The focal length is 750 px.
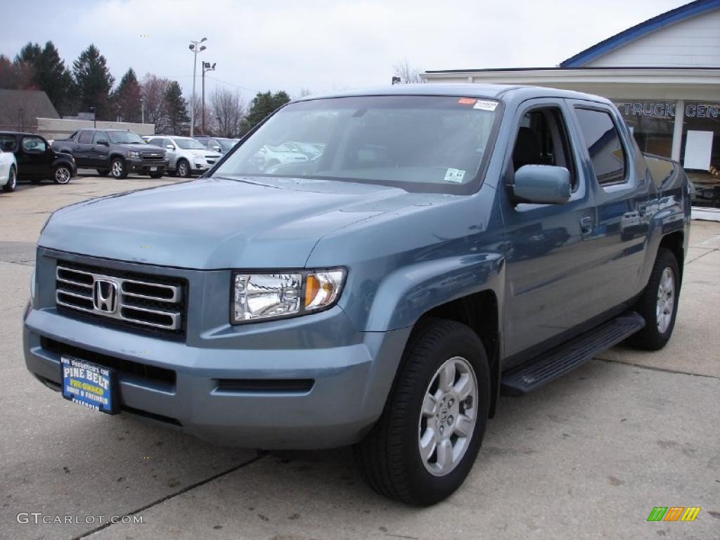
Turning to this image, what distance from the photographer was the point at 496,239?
351cm

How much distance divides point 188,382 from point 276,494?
878mm

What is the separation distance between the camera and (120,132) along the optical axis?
87.7 feet

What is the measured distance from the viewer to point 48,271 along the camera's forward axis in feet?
10.8

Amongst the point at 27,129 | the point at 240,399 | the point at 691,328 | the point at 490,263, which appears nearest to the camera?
the point at 240,399

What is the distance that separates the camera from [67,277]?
3193mm

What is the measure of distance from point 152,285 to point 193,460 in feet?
3.91

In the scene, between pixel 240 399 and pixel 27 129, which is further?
pixel 27 129

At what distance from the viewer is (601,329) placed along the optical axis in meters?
5.05

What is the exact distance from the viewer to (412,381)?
2947 millimetres

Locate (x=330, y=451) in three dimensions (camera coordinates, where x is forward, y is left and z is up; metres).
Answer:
(3.63, 0.14, -0.88)

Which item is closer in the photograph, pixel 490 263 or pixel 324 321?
pixel 324 321

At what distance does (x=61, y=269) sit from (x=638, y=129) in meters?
17.1

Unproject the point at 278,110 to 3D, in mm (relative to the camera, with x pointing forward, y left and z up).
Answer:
(4867, 528, 1036)

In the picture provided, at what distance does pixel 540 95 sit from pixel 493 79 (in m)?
14.1

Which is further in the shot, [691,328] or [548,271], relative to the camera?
[691,328]

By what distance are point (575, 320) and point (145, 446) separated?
2517mm

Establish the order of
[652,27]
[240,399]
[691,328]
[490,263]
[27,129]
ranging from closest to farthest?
1. [240,399]
2. [490,263]
3. [691,328]
4. [652,27]
5. [27,129]

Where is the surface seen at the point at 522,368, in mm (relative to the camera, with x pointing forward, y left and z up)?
(4047, -877, -531)

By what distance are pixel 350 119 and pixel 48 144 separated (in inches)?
840

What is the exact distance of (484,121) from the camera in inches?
153

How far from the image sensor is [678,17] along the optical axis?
2012 cm

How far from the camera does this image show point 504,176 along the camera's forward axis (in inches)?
144
